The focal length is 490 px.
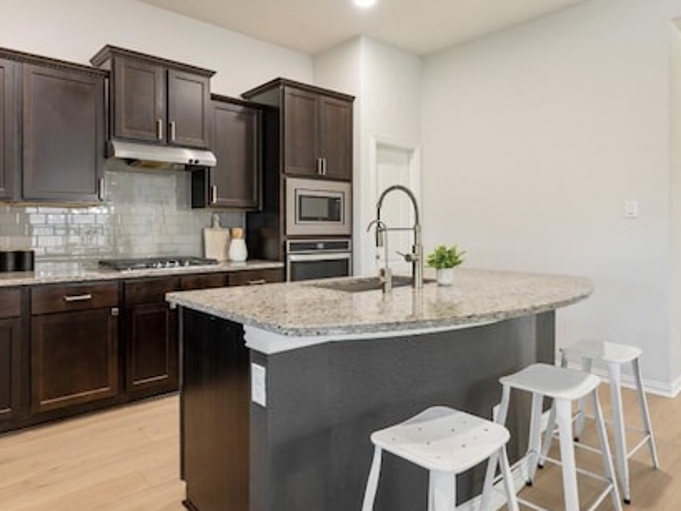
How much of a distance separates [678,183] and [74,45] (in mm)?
4544

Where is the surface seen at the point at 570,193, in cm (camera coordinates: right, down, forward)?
(187, -51, 401)

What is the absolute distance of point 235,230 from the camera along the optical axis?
424 cm

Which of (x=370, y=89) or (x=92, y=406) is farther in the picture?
(x=370, y=89)

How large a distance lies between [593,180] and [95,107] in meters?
3.74

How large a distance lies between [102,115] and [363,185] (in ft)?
7.69

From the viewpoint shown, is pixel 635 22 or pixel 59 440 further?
pixel 635 22

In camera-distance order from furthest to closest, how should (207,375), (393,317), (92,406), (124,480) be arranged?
(92,406), (124,480), (207,375), (393,317)

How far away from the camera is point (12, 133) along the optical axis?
294 centimetres

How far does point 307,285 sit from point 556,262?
8.66ft

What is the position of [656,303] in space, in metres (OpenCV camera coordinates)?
(2.26, 0.33, 3.59)

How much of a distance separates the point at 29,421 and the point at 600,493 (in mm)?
3063

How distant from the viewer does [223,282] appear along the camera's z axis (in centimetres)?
366

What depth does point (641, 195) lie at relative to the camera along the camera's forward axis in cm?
361

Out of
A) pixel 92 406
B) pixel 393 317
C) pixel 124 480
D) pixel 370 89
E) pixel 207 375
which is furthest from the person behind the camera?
pixel 370 89

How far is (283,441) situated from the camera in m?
1.64

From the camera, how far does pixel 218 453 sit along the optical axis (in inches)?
75.9

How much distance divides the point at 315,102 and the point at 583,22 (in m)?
2.27

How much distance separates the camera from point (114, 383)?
10.5 feet

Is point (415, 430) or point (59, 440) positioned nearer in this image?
point (415, 430)

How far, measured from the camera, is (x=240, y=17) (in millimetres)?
4107

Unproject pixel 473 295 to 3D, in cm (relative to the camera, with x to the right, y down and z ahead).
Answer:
(54, 16, 202)

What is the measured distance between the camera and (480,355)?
2163 mm
